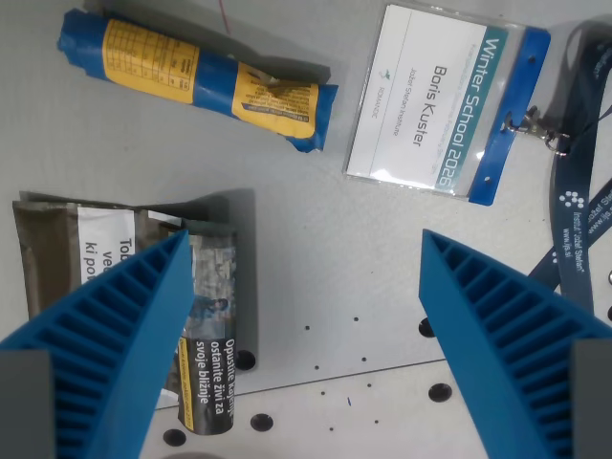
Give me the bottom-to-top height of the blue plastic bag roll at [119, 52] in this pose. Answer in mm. 33 mm
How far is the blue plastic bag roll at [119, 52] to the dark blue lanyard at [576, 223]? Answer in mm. 297 mm
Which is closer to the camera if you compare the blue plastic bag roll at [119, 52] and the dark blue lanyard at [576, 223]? The blue plastic bag roll
